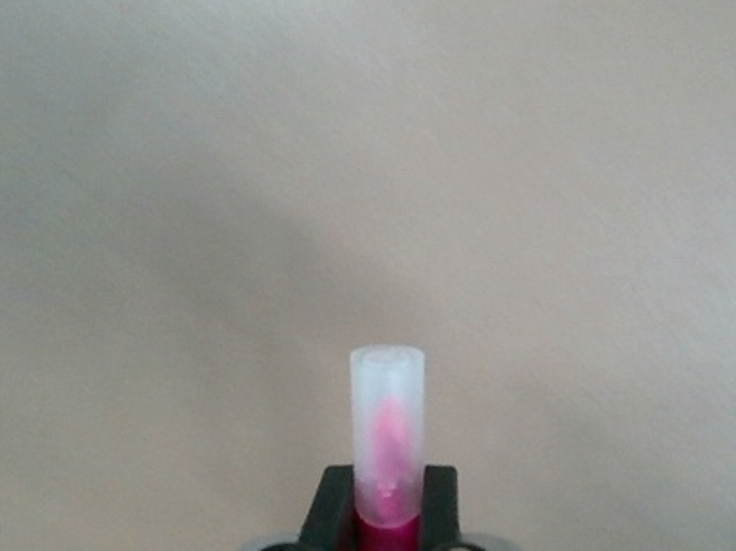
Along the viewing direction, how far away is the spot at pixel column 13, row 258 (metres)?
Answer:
Roughly 0.309 m
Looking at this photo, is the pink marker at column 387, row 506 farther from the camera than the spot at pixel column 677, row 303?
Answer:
No
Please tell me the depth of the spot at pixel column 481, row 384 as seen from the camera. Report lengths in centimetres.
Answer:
Roughly 27.7 cm
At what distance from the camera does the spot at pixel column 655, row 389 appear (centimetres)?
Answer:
Roughly 26.4 cm
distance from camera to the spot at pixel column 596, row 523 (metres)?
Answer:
Roughly 0.274 m
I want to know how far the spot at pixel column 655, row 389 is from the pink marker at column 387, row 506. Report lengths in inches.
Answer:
Roughly 6.4 in
